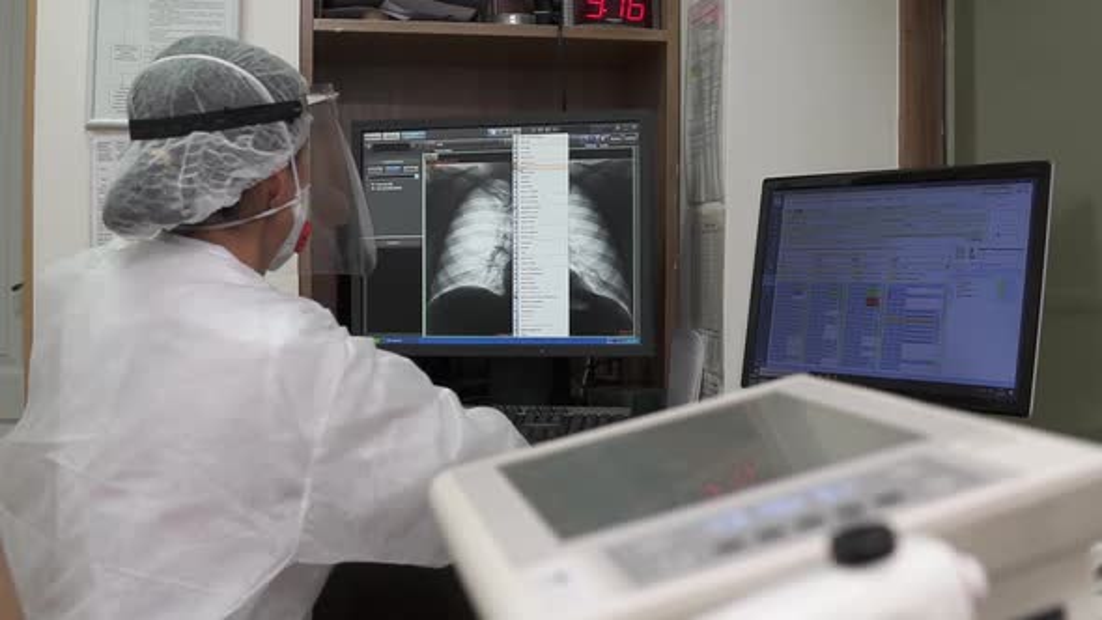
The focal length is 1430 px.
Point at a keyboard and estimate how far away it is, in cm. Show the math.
Location: (561, 419)
Edge pixels: (501, 411), (630, 417)
Apparent size = sqrt((630 - 501)^2 + (417 - 411)^2) = 129 px
Real size ≈ 17.6 cm
Distance from the camera = focal length * real size / apparent size = 1430 * 17.6 / 129 = 195.1 cm
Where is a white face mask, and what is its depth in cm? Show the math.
Location: (296, 228)
Edge pixels: (191, 228), (309, 206)
Apparent size = sqrt((309 - 191)^2 + (228 - 206)^2) = 120 px
Real size ≈ 15.0 cm
Distance from the camera = focal length * real size / apparent size = 1430 * 15.0 / 120 = 178.8 cm
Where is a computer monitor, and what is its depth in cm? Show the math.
Location: (903, 282)
Edge pixels: (753, 286), (1041, 279)
Apparent size = sqrt((1041 - 753)^2 + (286 - 279)^2) = 288 px
Real size ≈ 34.4 cm
Distance from the camera = focal length * real size / apparent size = 1430 * 34.4 / 288 = 170.8 cm
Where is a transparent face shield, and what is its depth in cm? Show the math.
Location: (335, 198)
Edge pixels: (322, 86), (346, 275)
Apparent size = sqrt((346 - 322)^2 + (275 - 86)^2) = 191 px
Real size ≈ 26.1 cm
Distance from the camera = focal length * real size / apparent size = 1430 * 26.1 / 191 = 195.4 cm
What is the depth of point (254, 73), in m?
1.661
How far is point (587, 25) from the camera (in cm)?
214.8
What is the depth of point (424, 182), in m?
2.117
